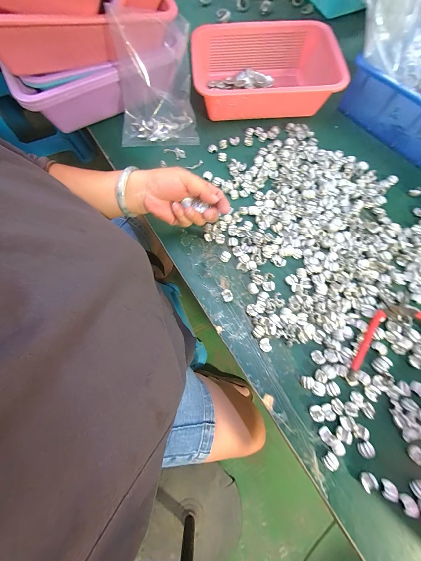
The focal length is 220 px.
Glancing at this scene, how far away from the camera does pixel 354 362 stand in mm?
306

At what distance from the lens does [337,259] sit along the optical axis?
1.143 ft

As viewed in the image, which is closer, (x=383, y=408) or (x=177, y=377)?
(x=177, y=377)

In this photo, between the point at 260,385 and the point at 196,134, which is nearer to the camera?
the point at 260,385

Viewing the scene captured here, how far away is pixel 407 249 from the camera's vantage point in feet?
1.171

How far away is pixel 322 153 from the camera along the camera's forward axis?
40.5 centimetres

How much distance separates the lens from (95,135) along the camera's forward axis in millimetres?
413

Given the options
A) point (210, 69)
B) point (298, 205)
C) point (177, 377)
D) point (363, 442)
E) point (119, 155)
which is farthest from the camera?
point (210, 69)

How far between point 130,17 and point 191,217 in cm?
30.6

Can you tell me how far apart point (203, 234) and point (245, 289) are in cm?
11.3

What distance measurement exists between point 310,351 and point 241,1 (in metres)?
0.834

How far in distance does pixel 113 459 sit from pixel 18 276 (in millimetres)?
147

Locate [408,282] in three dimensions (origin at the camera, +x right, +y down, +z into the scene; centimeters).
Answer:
(29.5, 0.1, 34.5)

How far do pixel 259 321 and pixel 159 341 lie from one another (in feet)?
0.493

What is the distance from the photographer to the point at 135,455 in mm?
167

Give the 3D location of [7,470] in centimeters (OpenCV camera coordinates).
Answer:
(-10.8, 10.1, 11.7)

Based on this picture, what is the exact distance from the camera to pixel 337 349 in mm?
313

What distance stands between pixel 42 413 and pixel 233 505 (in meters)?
1.022

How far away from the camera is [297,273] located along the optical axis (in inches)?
13.52

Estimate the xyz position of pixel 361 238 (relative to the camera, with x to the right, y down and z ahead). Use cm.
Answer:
(23.9, -6.8, 35.8)

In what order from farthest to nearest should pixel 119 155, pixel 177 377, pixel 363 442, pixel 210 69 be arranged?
pixel 210 69
pixel 119 155
pixel 363 442
pixel 177 377

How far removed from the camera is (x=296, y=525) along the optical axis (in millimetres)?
819

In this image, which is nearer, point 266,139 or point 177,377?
point 177,377
